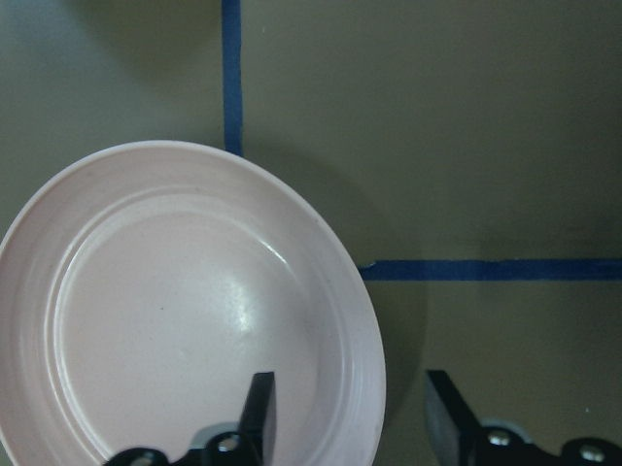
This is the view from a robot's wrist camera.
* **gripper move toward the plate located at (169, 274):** Left: 8.9cm, then up: 2.8cm, then forward: 8.1cm.
